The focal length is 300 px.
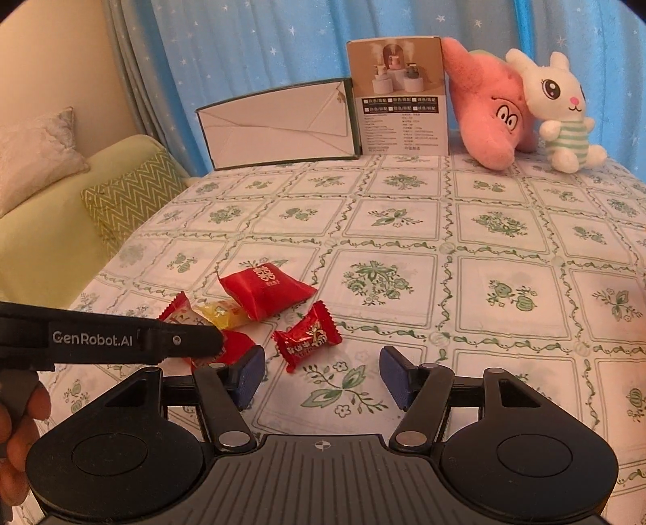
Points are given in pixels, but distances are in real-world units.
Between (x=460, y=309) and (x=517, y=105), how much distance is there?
0.350 meters

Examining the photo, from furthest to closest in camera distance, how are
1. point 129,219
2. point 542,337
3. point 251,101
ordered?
point 129,219
point 251,101
point 542,337

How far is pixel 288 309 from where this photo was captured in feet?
0.716

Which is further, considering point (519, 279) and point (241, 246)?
point (241, 246)

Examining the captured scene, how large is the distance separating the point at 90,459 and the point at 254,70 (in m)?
1.013

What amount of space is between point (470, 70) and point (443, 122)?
9.4 cm

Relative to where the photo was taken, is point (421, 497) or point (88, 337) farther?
point (88, 337)

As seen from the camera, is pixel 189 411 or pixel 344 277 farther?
pixel 344 277

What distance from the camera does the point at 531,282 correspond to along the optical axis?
187 millimetres

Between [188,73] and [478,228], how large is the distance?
1.204 meters

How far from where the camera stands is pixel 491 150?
1.020ft

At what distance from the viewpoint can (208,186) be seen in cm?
45.9

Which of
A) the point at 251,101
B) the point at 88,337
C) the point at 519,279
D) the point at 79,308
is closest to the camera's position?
the point at 88,337

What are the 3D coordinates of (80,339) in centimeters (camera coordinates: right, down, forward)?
(-8.4, 2.1, 8.0)

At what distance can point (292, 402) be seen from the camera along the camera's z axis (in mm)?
162

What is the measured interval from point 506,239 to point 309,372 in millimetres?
197

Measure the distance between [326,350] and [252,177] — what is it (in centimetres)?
35.1

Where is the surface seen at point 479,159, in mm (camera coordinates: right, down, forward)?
(207, -157, 336)

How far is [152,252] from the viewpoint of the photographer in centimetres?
32.8

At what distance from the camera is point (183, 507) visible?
0.036 metres

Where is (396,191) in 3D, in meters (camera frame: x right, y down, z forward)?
(0.084, -0.099, 0.322)

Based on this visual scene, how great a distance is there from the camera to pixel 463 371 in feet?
0.502

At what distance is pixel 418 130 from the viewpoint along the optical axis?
385 mm
